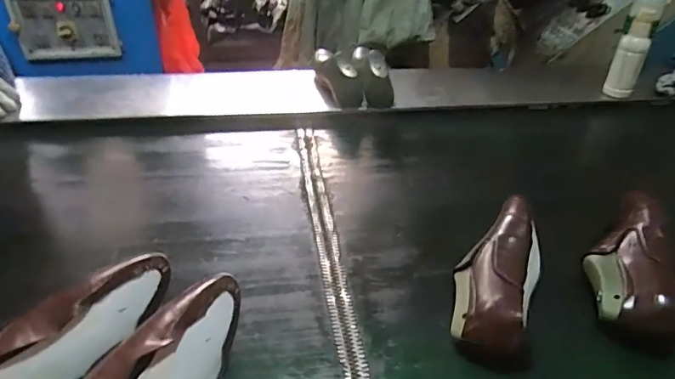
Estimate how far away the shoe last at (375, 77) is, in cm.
118.7
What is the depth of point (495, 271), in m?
0.633
